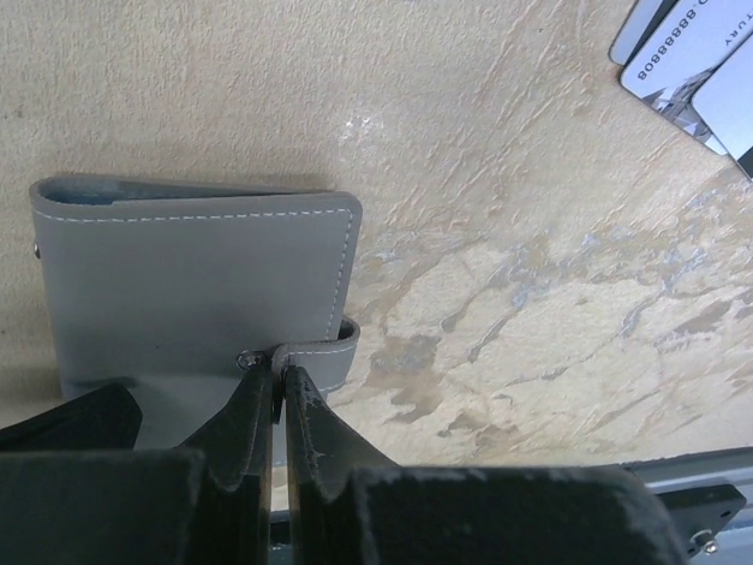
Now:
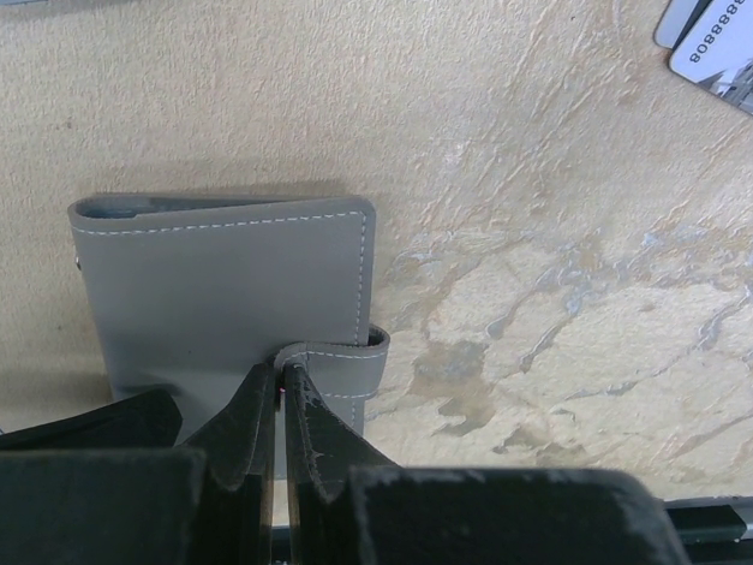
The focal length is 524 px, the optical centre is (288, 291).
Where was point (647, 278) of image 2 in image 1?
[584, 274]
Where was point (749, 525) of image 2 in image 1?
[647, 484]
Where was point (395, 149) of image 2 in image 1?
[367, 150]
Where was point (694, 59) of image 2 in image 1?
[641, 76]
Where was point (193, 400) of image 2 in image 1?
[152, 403]
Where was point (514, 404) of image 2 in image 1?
[460, 392]
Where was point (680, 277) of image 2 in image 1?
[611, 273]
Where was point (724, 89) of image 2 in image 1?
[663, 105]
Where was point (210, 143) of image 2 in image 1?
[178, 139]
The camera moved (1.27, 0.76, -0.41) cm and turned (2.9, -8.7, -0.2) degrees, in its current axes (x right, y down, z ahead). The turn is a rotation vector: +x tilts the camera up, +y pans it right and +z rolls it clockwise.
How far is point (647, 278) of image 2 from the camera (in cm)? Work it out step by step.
Match in image 1: (584, 274)
Lens distortion: small
With the camera's turn undone = (584, 274) rotated by (-2.9, 8.7, 0.2) degrees = (700, 301)
Parallax in x = 700 - 647 = 53 px
Pixels from centre = 700 - 288 = 412 px
Depth = (focal length * move right - pixels from centre * move ahead) / parallax = (524 * 1.27 - 412 * (-0.41)) / 53 = (665.48 - (-168.92)) / 53 = 834.4 / 53 = 15.7 cm
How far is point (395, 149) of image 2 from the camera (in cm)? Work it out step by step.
Match in image 1: (367, 150)
Lens distortion: small
With the camera's turn undone = (367, 150) rotated by (-2.9, 8.7, 0.2) degrees = (450, 174)
Parallax in x = 450 - 395 = 55 px
Pixels from centre = 450 - 288 = 162 px
Depth = (focal length * move right - pixels from centre * move ahead) / parallax = (524 * 1.27 - 162 * (-0.41)) / 55 = (665.48 - (-66.42)) / 55 = 731.9 / 55 = 13.3 cm
